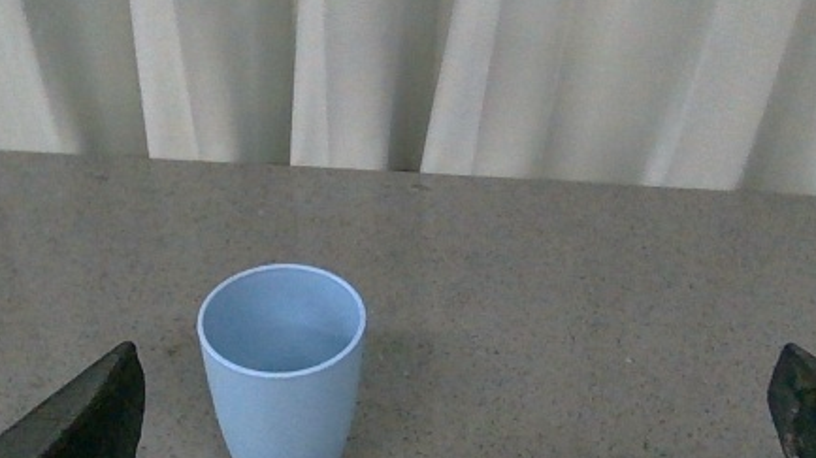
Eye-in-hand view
my fingertips and the blue cup: how far apart? Round it. -> 12 inches
